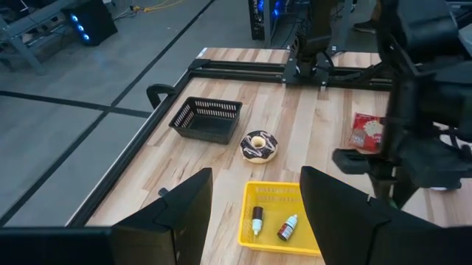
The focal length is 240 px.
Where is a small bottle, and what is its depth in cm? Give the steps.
Location: (285, 231)
Opposite edges: (280, 239), (296, 215)
Size in the image = sqrt((296 - 280)^2 + (239 - 215)^2) = 29 px
Actual size: about 5.1 cm
Depth = focal length * actual size / size in the image = 240 * 5.1 / 29 = 42.2 cm
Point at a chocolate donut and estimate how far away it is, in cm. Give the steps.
Location: (259, 143)
Opposite edges: (240, 146), (276, 146)
Size in the image = 276 - 240 = 36 px
Actual size: about 7.9 cm
Depth = focal length * actual size / size in the image = 240 * 7.9 / 36 = 52.7 cm
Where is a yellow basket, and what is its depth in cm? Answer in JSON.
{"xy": [276, 196], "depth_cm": 44.8}
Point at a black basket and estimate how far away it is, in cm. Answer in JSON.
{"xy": [205, 118], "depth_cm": 64.8}
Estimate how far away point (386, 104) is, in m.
0.59
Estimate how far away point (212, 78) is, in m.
0.78
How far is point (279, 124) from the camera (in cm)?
60.0
